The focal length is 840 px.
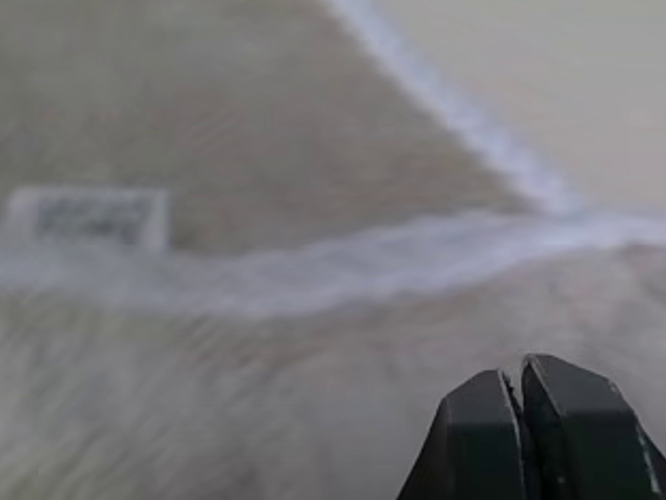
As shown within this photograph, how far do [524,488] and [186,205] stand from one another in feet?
0.299

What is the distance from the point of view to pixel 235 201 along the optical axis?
14.8 cm

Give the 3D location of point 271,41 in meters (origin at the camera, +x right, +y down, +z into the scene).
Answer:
(-0.014, -0.050, 0.213)

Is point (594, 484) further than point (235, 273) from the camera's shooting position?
No

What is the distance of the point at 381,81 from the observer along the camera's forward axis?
192 mm

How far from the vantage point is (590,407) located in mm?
73

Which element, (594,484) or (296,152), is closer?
(594,484)

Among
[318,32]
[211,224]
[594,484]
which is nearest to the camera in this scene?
[594,484]

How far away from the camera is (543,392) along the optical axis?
0.253 ft

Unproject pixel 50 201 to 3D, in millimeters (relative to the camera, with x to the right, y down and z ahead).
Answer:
(-45, -8, 144)

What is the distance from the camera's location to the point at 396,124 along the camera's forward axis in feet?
0.575

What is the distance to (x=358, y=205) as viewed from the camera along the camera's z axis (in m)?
0.147

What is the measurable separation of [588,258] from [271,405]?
0.054 m

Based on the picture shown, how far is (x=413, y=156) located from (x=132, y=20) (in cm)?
9.6

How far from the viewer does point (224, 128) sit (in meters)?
0.172

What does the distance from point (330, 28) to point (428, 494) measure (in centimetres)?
17.1

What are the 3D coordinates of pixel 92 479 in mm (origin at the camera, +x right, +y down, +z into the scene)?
(-26, 25, 92)

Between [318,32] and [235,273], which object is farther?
[318,32]

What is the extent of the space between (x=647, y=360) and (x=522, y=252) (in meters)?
0.027

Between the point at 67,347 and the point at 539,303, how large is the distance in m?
0.064

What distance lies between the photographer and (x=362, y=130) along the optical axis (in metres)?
0.173

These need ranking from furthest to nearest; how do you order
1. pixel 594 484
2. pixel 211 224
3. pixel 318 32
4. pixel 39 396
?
pixel 318 32, pixel 211 224, pixel 39 396, pixel 594 484

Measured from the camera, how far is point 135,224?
5.43 inches
